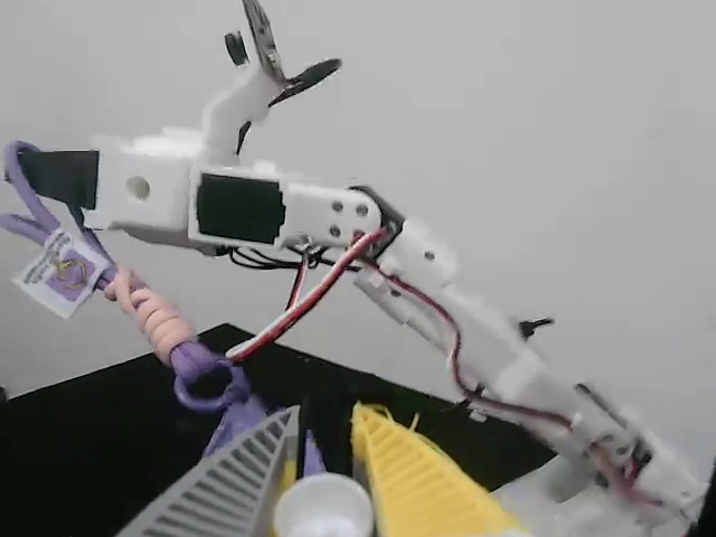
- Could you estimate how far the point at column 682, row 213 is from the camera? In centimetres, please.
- Looks like 62.8cm.
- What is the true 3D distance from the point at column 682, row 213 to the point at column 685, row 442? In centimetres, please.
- Roughly 29.3cm.
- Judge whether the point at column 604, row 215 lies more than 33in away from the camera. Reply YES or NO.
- NO
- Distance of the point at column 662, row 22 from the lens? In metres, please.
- The camera is 0.611m from the point at column 662, row 22.
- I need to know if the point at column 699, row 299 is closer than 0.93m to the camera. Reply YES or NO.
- YES
